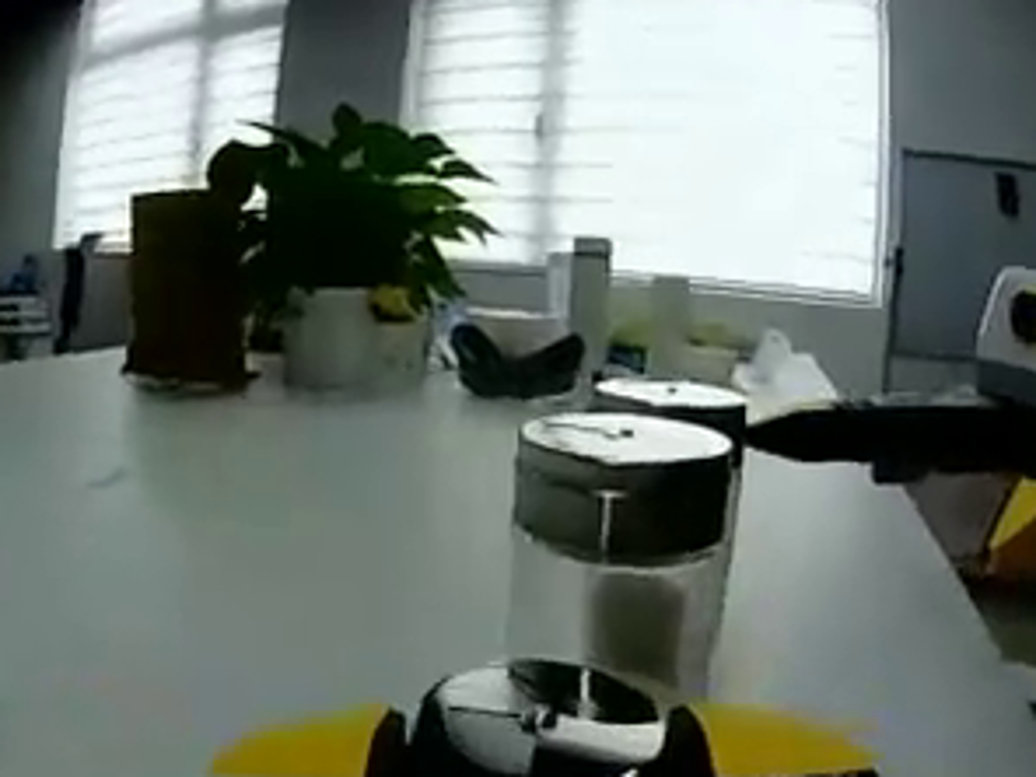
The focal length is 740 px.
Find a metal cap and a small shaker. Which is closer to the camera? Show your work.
Metal cap: pixel (610, 484), depth ≈ 16.3 cm
Small shaker: pixel (533, 761), depth ≈ 10.1 cm
Comparison: 10.1 < 16.3
Closer to the camera: small shaker
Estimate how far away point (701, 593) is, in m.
0.174
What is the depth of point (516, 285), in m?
2.547
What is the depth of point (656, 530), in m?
0.164
